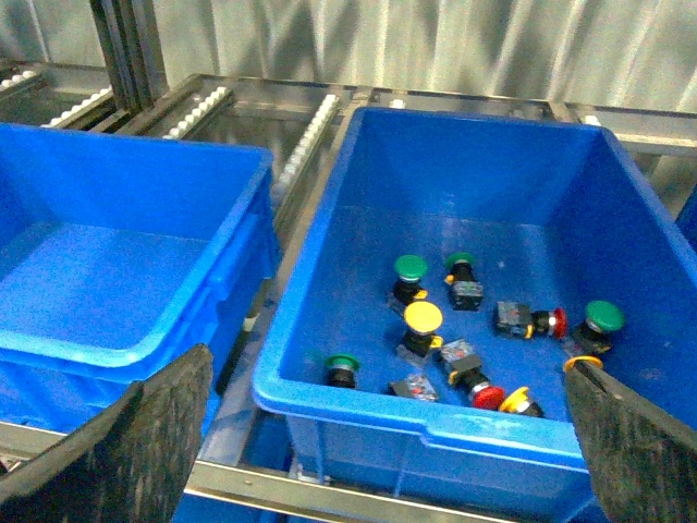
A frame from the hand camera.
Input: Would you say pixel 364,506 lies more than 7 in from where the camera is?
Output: Yep.
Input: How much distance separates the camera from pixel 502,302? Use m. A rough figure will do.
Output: 0.54 m.
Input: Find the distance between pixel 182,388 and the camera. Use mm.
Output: 85 mm.
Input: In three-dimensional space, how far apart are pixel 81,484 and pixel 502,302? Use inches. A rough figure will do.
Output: 21 in.
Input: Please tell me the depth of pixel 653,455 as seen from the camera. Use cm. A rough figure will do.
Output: 8 cm.
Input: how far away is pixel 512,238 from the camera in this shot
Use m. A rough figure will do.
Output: 0.68 m.
